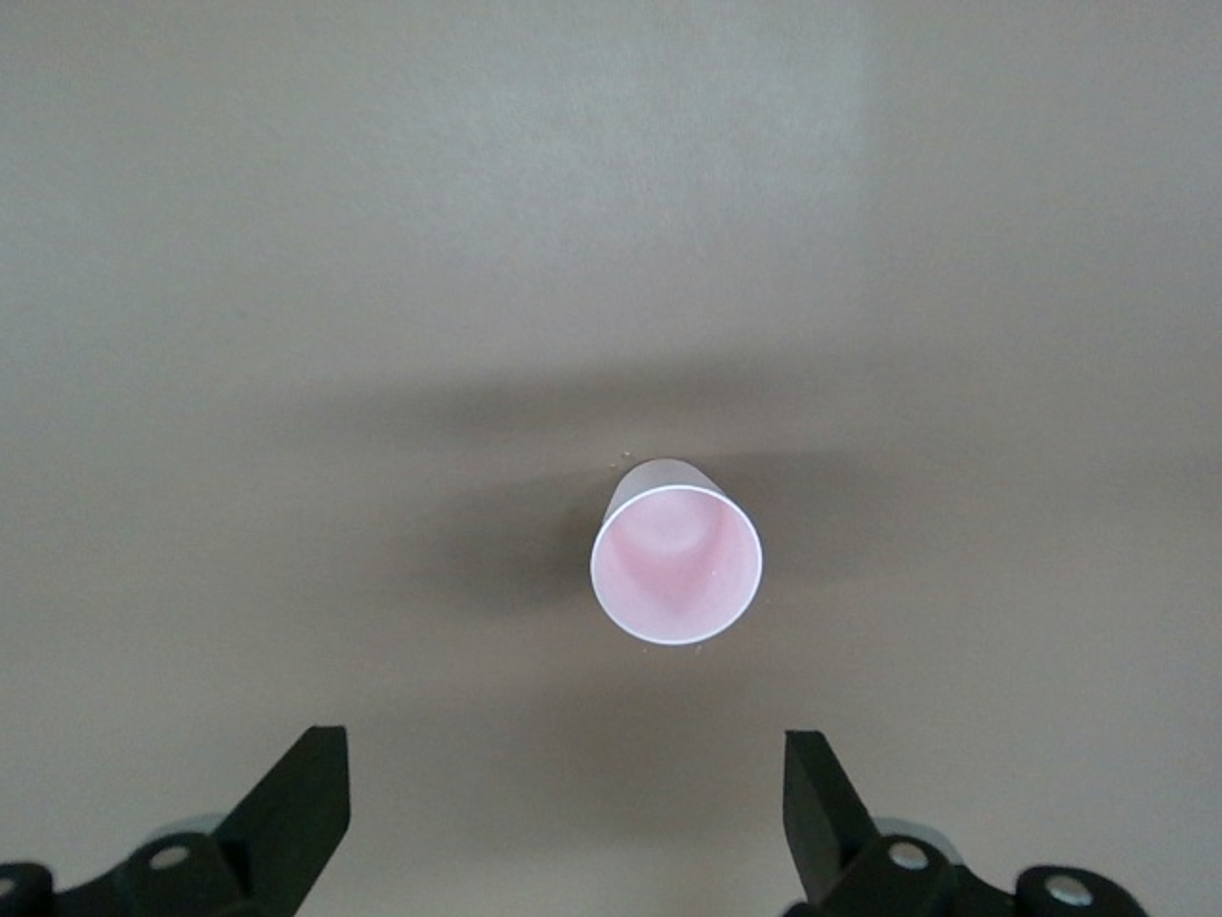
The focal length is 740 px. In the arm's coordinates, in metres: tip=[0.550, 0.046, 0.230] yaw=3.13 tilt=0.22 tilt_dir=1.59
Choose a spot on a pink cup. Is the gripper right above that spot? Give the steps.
Pink cup: at (678, 554)
Going straight down, the gripper lands at: (592, 447)
Gap right in the image ≈ 0.046 m
Gap up in the image ≈ -0.061 m
Image right, in the arm's axes = (cos(yaw), sin(yaw)) = (cos(3.13), sin(3.13)) = (-1.000, 0.012)
Image up, in the arm's axes = (-sin(yaw), cos(yaw)) = (-0.012, -1.000)
Move = gap right × image right + gap up × image up = 0.046 × (-1.000, 0.012) + (-0.061) × (-0.012, -1.000) = (-0.045, 0.062) m
Goal = tip + move = (0.550, 0.046) + (-0.045, 0.062) = (0.505, 0.108) m
Distance to move = √((-0.045)² + 0.062²) = 0.077 m
Lined up (within 0.02 m)? 0.077 ≥ 0.02, so no
